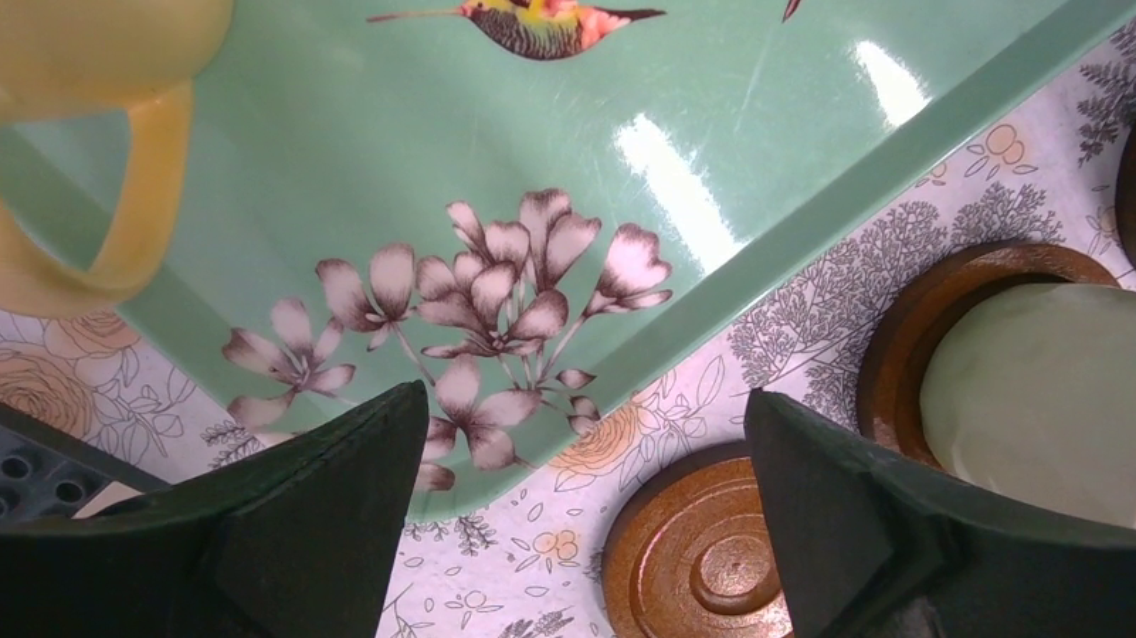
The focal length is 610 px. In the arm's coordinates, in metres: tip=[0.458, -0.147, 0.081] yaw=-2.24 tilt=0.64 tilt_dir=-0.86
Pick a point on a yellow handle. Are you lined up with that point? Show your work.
Yellow handle: at (43, 288)
Spot straight below the gripper: (564, 338)
Offset right in the picture: about -0.095 m
Offset up in the picture: about 0.037 m
Picture right, in the arm's axes = (cos(yaw), sin(yaw)) = (cos(-2.24), sin(-2.24)) = (-0.620, -0.784)
Picture up, in the arm's axes = (-sin(yaw), cos(yaw)) = (0.784, -0.620)
Move = offset right * picture right + offset up * picture up = -0.095 * (-0.620, -0.784) + 0.037 * (0.784, -0.620) = (0.088, 0.052) m
New position = tip + move = (0.458, -0.147) + (0.088, 0.052) = (0.546, -0.095) m
Distance to move = sqrt(0.088^2 + 0.052^2) = 0.102 m
Lined up (within 0.02 m)? 0.102 >= 0.02, so no
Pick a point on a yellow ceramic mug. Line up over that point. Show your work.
Yellow ceramic mug: at (102, 46)
Spot straight below the gripper: (564, 338)
Offset right in the picture: about -0.091 m
Offset up in the picture: about 0.078 m
Picture right, in the arm's axes = (cos(yaw), sin(yaw)) = (cos(-2.24), sin(-2.24)) = (-0.620, -0.784)
Picture up, in the arm's axes = (-sin(yaw), cos(yaw)) = (0.784, -0.620)
Move = offset right * picture right + offset up * picture up = -0.091 * (-0.620, -0.784) + 0.078 * (0.784, -0.620) = (0.118, 0.023) m
New position = tip + move = (0.458, -0.147) + (0.118, 0.023) = (0.576, -0.124) m
Distance to move = sqrt(0.118^2 + 0.023^2) = 0.120 m
Lined up before moving (within 0.02 m)? 0.120 >= 0.02, so no
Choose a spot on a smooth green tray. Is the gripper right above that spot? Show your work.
Smooth green tray: at (732, 128)
Spot straight below the gripper: (564, 338)
Offset right in the picture: about 0.054 m
Offset up in the picture: about 0.070 m
Picture right, in the arm's axes = (cos(yaw), sin(yaw)) = (cos(-2.24), sin(-2.24)) = (-0.620, -0.784)
Picture up, in the arm's axes = (-sin(yaw), cos(yaw)) = (0.784, -0.620)
Move = offset right * picture right + offset up * picture up = 0.054 * (-0.620, -0.784) + 0.070 * (0.784, -0.620) = (0.021, -0.086) m
New position = tip + move = (0.458, -0.147) + (0.021, -0.086) = (0.479, -0.233) m
Distance to move = sqrt(0.021^2 + (-0.086)^2) = 0.089 m
Lined up (within 0.02 m)? 0.089 >= 0.02, so no
